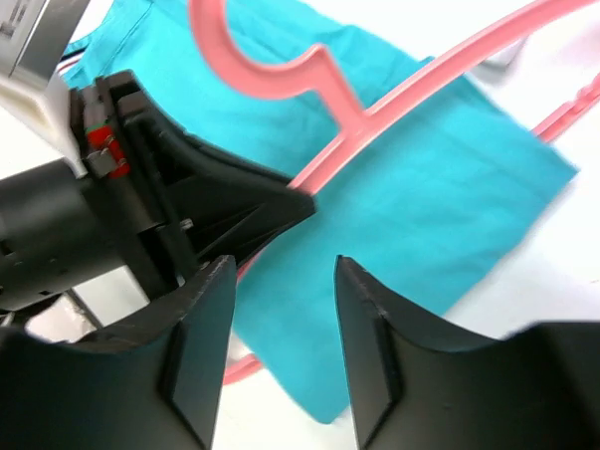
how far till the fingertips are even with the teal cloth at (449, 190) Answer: around 4.4 in
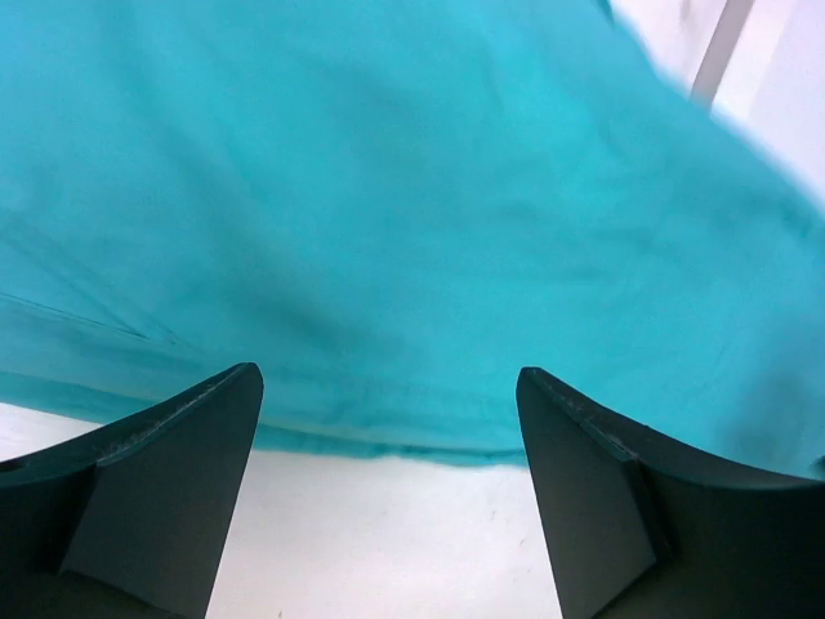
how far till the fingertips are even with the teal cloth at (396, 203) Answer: around 4.1 in
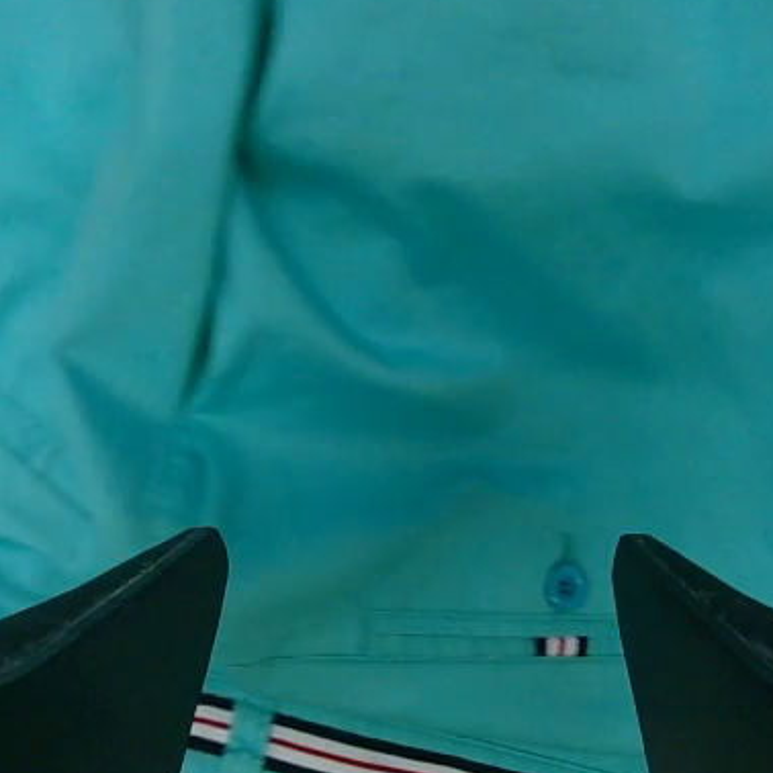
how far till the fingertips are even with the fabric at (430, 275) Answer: around 4.0 in
